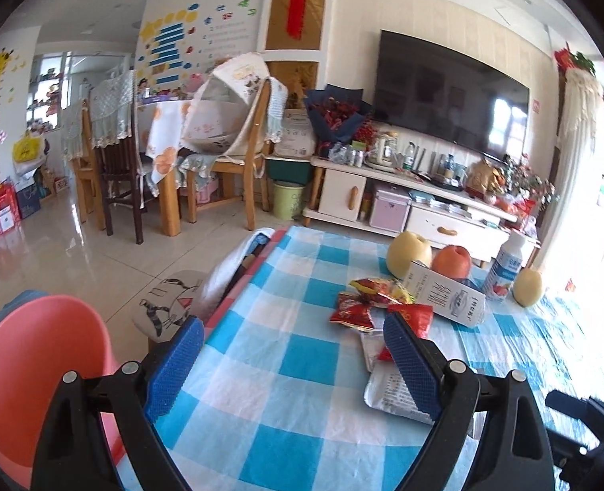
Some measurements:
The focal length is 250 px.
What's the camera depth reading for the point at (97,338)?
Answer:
Approximately 158 mm
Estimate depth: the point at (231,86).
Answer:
Approximately 993 mm
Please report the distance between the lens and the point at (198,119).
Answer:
Approximately 1120 mm
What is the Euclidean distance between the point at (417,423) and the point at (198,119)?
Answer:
Approximately 1447 mm
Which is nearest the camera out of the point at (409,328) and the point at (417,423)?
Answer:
The point at (409,328)
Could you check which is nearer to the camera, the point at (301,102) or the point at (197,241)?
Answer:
The point at (197,241)
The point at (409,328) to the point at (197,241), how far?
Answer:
Approximately 1351 mm
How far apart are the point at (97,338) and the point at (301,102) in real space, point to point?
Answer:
Approximately 1745 mm
